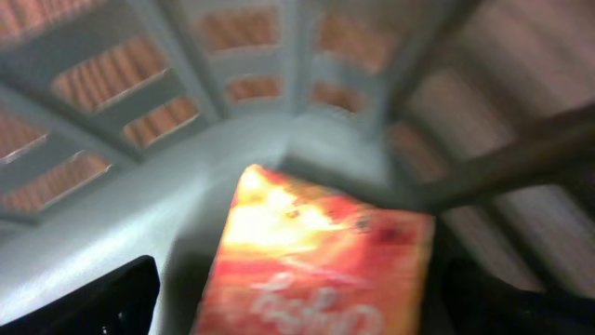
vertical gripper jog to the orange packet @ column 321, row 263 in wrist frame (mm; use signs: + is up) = +15
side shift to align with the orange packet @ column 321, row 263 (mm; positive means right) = +7
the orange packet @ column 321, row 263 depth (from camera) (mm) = 79
